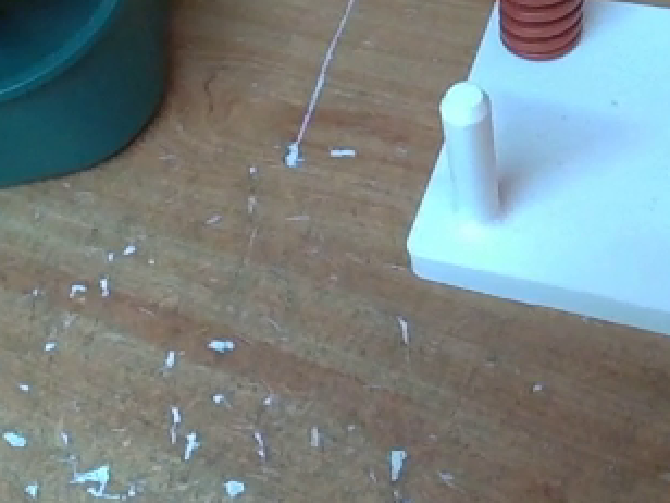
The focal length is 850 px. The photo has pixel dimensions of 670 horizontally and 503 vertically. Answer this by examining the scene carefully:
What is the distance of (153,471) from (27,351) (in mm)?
70

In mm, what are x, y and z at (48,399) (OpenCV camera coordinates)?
(-98, 51, 292)

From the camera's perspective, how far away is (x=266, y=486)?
0.854ft

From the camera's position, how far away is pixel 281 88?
1.112ft

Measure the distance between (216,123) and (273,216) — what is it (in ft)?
0.172

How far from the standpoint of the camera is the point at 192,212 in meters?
0.318

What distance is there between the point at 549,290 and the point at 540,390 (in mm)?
31

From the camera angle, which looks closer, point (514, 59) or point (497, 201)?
point (497, 201)

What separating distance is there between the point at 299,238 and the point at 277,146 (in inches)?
1.68

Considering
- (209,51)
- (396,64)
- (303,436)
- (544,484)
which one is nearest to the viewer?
(544,484)

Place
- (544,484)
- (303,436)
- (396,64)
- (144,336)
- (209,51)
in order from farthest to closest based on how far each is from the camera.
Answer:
(209,51)
(396,64)
(144,336)
(303,436)
(544,484)

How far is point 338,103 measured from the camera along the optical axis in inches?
12.96

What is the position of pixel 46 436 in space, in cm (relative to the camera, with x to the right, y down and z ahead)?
(-9.6, 6.2, 28.5)

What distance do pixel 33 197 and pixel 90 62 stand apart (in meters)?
0.076

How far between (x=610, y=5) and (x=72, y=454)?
245 millimetres

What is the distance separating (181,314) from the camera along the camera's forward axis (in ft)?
0.975

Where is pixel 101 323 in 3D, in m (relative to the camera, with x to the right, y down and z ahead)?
(-0.083, 0.025, 0.302)

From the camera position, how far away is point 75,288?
12.28 inches

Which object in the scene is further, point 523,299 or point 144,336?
point 144,336

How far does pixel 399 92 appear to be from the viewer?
326 millimetres

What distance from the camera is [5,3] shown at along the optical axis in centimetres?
39.4

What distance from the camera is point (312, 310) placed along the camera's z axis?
0.287m
